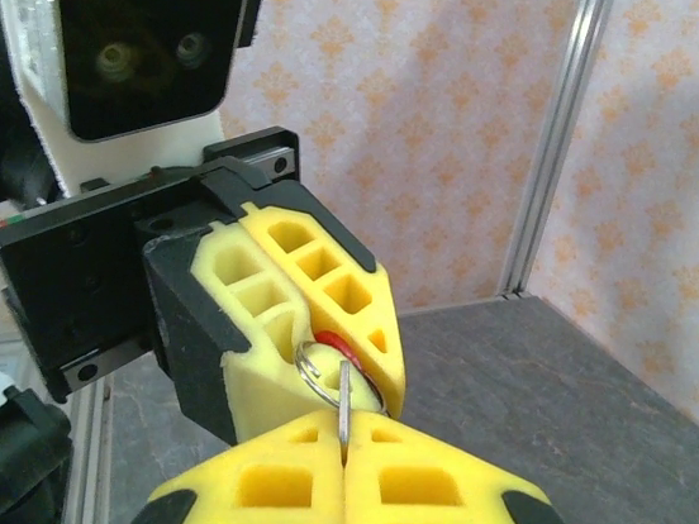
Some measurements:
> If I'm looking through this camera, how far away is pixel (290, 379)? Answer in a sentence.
Its depth is about 10.8cm.
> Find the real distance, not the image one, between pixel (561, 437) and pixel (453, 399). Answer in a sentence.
My estimate is 13.5cm.
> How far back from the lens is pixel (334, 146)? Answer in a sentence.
I'd say 70.9cm.
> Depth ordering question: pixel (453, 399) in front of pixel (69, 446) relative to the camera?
nope
